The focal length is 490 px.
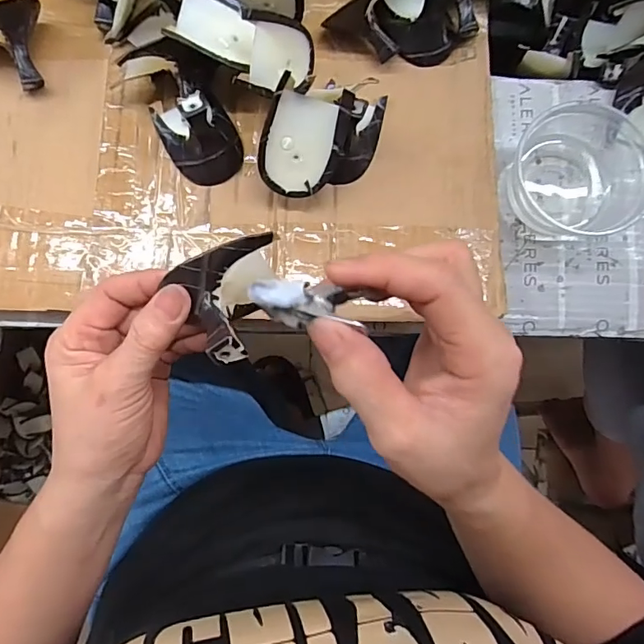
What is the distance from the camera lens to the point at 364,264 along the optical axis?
195mm

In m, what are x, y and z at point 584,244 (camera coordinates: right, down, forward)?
(0.195, -0.059, 0.373)

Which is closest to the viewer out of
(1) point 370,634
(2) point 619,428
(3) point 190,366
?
(1) point 370,634

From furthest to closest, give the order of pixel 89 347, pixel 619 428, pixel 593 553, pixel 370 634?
pixel 619 428, pixel 593 553, pixel 89 347, pixel 370 634

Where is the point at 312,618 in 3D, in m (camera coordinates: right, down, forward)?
(-0.005, 0.138, 0.235)

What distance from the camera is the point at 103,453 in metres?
0.24

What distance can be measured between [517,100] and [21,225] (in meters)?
0.37

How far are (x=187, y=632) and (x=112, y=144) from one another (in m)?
0.30

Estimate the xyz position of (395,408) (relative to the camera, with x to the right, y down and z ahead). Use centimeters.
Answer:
(2.9, 3.4, 20.1)

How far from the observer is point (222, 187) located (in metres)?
0.33

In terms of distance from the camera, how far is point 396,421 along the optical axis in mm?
201

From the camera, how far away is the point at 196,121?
312 millimetres

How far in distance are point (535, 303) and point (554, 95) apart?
0.16m

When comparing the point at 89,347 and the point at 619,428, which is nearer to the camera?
the point at 89,347

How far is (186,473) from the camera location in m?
0.43

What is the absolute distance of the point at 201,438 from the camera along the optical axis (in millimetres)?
439

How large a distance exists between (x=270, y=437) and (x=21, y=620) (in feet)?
0.79

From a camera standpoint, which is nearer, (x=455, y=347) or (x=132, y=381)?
(x=455, y=347)

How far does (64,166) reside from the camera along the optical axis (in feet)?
1.06

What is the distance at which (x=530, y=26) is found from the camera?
1.276ft

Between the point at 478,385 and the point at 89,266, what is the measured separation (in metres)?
0.26

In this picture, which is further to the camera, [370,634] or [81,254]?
[81,254]

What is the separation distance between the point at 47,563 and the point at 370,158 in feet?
1.03
